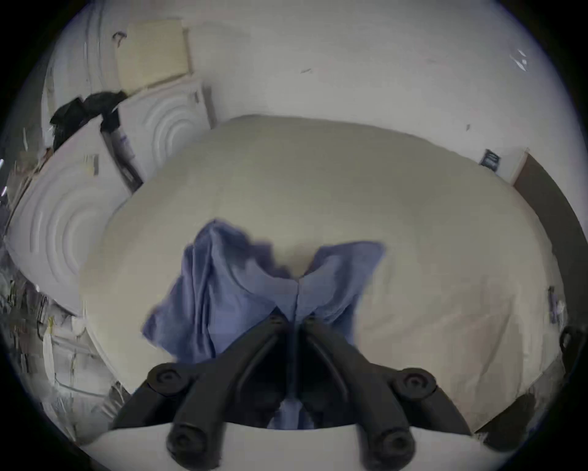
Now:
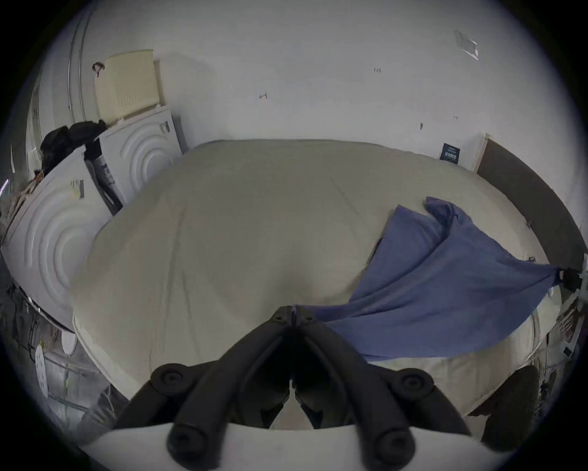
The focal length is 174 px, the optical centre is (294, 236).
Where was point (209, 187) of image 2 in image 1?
[248, 167]
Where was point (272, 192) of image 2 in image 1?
[328, 182]
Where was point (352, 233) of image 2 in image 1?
[420, 245]
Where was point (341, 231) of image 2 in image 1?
[409, 241]
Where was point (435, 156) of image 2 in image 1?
[476, 160]
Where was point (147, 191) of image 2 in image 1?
[172, 167]
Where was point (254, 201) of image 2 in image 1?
[307, 190]
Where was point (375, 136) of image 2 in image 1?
[421, 130]
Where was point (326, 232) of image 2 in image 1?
[394, 241]
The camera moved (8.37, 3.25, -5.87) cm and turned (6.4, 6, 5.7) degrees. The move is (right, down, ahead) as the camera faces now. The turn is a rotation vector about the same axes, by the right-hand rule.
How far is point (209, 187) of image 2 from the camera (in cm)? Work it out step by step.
Same point in image 1: (248, 167)
Lens distortion: too large to triangulate
Depth by eye ≈ 49.4 cm
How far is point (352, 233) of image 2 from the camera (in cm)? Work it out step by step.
Same point in image 1: (420, 245)
Lens distortion: too large to triangulate
Depth by eye ≈ 34.1 cm
